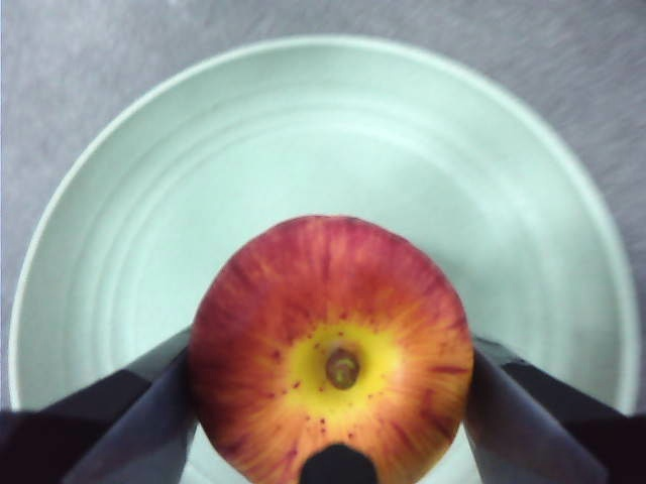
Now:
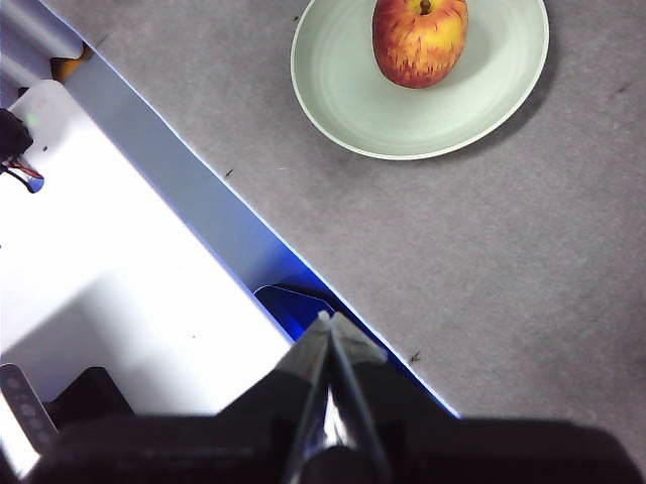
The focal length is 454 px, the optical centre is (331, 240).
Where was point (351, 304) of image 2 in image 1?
out of view
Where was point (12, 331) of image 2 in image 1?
out of view
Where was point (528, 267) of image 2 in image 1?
out of view
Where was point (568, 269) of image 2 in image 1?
out of view
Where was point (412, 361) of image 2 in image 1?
out of view
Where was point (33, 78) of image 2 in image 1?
out of view
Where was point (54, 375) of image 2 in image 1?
out of view
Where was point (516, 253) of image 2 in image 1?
out of view
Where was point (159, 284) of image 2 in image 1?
out of view
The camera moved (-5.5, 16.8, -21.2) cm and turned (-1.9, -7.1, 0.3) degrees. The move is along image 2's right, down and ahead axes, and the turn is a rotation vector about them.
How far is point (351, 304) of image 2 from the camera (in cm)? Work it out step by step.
In image 1: out of view, so can't triangulate
Estimated depth ≈ 34.6 cm
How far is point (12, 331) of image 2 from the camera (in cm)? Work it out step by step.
In image 1: out of view, so can't triangulate
Estimated depth ≈ 40.6 cm
